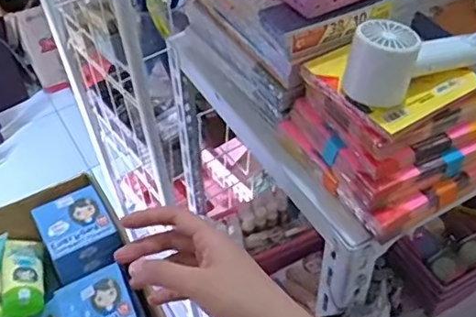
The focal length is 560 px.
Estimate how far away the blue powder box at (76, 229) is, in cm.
72.9
